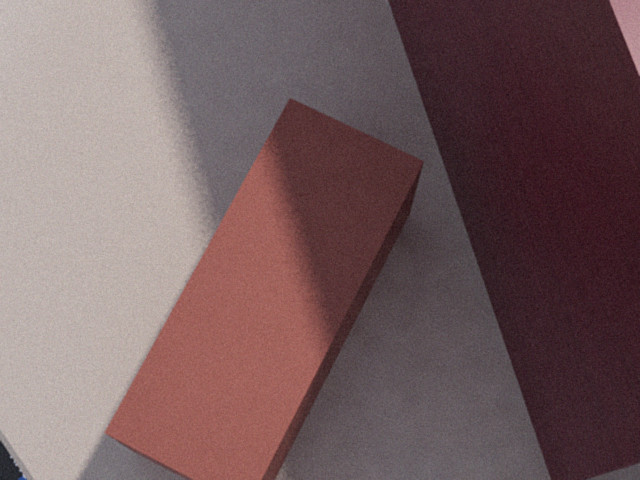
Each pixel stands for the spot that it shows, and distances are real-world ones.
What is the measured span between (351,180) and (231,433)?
0.249 feet

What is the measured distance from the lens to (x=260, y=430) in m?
0.297

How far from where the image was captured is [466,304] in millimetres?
357

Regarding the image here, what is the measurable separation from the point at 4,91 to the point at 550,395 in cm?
19.9

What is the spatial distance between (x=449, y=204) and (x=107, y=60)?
12.2 cm

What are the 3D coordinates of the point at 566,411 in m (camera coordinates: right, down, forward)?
(0.065, 0.045, 0.302)

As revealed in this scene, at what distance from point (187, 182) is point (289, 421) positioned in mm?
101

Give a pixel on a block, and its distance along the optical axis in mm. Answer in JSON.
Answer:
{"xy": [269, 302], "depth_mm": 306}

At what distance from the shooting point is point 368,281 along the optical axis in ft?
1.080

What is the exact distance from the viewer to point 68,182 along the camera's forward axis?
1.204 feet

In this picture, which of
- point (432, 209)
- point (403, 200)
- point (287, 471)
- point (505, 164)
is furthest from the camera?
point (432, 209)

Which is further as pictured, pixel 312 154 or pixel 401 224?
pixel 401 224

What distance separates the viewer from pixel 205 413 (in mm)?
298

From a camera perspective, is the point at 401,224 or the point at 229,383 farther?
the point at 401,224

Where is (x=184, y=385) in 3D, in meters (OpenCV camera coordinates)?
(-0.035, 0.038, 0.300)

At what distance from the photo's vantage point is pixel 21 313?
0.355 m

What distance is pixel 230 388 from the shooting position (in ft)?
0.985

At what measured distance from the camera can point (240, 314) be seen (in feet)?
1.002
